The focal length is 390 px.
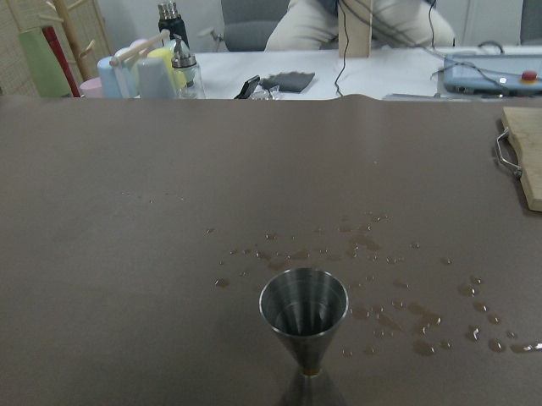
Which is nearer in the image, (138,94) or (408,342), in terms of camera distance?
(408,342)

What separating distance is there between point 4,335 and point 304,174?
1.252 feet

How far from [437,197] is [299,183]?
0.170m

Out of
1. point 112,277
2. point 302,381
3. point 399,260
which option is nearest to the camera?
point 302,381

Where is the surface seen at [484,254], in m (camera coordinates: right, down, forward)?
(0.215, 0.049, 0.396)

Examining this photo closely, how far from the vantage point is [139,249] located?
0.459 meters

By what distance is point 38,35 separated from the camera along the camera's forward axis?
2.920 feet

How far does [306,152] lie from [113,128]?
36.3cm

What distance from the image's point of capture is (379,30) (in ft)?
4.328

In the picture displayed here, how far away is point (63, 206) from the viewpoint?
1.774 ft

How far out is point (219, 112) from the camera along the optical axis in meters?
0.710

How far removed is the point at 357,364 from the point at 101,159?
501mm

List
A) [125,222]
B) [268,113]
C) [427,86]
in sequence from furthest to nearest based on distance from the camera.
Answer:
[427,86], [268,113], [125,222]

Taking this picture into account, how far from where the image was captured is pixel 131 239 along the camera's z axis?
0.473m

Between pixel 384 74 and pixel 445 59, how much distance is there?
0.147 meters

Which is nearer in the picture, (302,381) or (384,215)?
(302,381)

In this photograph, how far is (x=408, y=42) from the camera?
4.115 ft

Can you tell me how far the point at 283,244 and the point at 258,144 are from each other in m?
0.221

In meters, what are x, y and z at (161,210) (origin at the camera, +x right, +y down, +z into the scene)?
(-0.143, 0.006, 0.510)

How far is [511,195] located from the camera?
0.455 metres

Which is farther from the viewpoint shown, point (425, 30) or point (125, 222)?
point (425, 30)

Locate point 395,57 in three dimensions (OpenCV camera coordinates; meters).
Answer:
(0.344, -0.408, 1.088)

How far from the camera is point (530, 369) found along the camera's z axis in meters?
0.306
